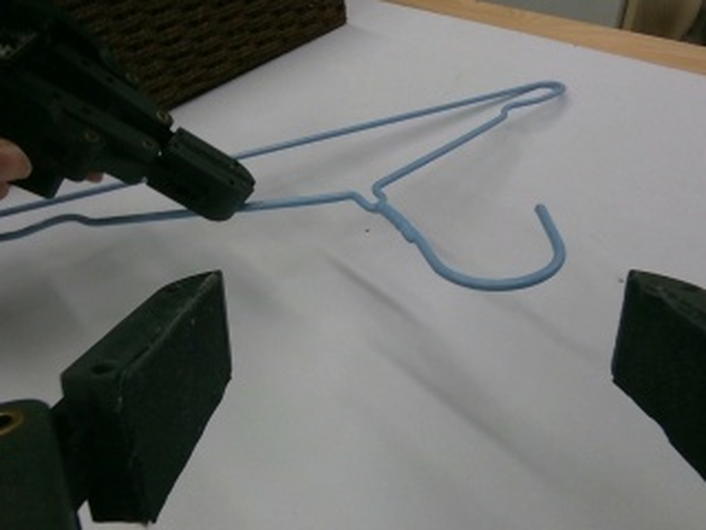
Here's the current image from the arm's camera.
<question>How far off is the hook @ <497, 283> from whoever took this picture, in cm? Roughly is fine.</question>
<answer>Roughly 23 cm.</answer>
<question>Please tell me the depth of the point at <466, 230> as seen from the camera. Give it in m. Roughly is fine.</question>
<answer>Roughly 0.26 m.</answer>
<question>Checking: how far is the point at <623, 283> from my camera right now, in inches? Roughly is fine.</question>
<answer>Roughly 9 in.</answer>
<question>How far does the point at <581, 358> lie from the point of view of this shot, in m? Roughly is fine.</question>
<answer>Roughly 0.20 m.</answer>
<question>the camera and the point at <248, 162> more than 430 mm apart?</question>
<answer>No.</answer>
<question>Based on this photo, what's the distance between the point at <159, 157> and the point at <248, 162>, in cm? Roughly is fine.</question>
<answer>Roughly 14 cm.</answer>
